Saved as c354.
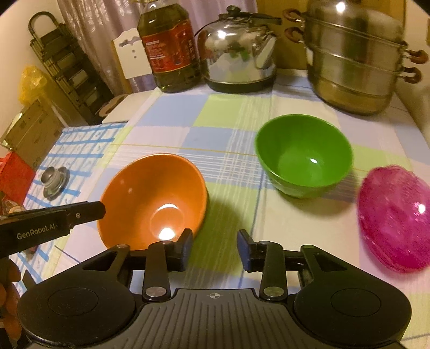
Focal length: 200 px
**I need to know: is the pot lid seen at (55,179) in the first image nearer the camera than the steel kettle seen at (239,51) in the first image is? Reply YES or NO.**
NO

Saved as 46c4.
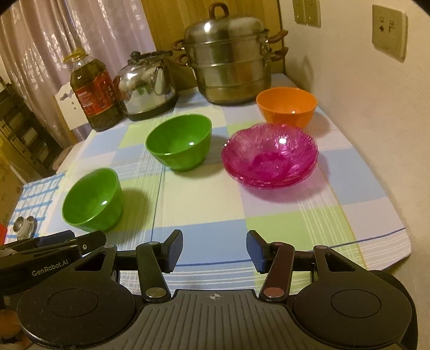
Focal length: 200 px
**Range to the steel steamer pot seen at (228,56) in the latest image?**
From the lens, the steel steamer pot seen at (228,56) in the latest image is about 47.1 cm away.

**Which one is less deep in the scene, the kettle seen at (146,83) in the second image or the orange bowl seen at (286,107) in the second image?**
In the depth comparison of the kettle seen at (146,83) in the second image and the orange bowl seen at (286,107) in the second image, the closer one is the orange bowl.

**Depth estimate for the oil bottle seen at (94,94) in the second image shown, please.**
Relative to the camera, the oil bottle seen at (94,94) in the second image shown sits at a depth of 58.4 cm.

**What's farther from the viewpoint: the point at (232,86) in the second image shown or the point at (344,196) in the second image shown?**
From the camera's viewpoint, the farther of the point at (232,86) in the second image shown and the point at (344,196) in the second image shown is the point at (232,86) in the second image shown.

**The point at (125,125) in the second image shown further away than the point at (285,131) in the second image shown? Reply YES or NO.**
YES

